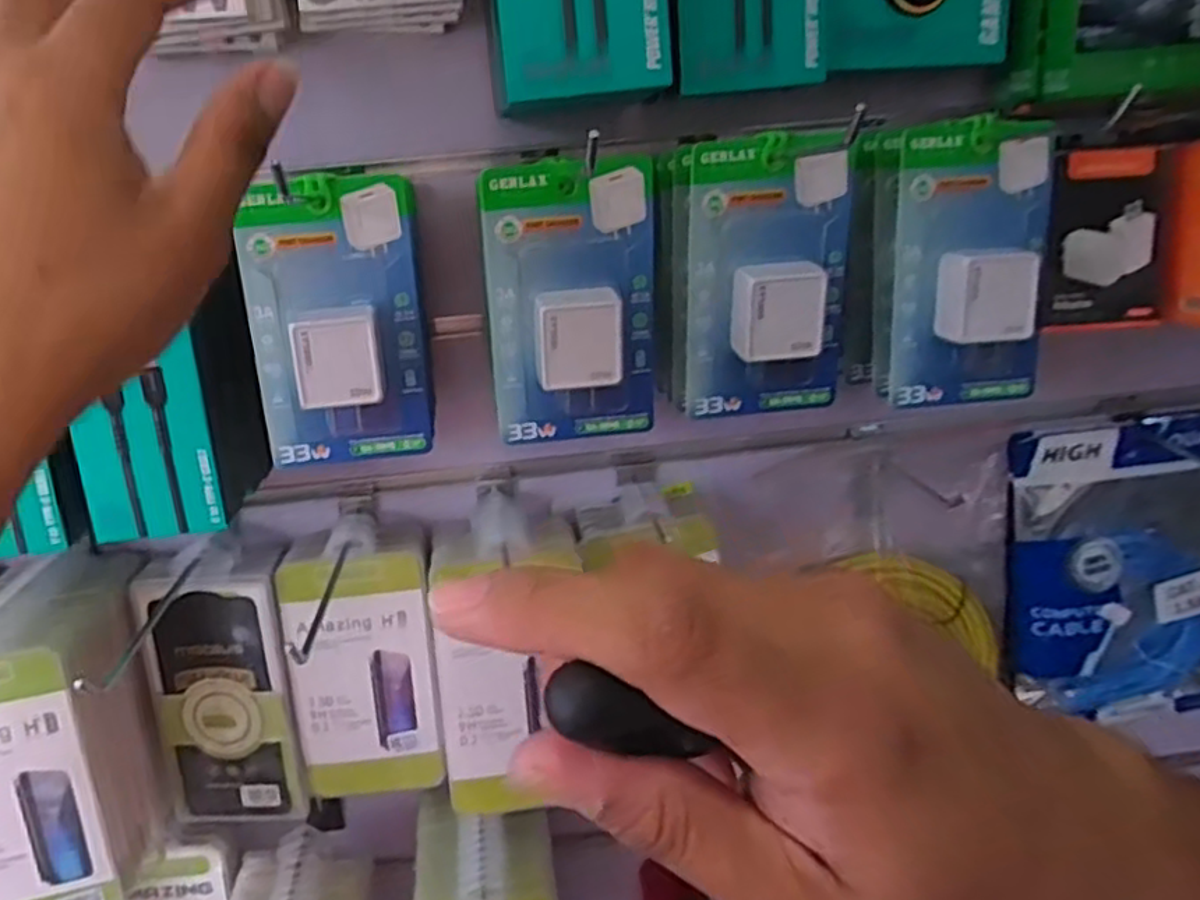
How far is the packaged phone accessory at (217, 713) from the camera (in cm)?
53.1
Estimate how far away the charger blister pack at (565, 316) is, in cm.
42.0
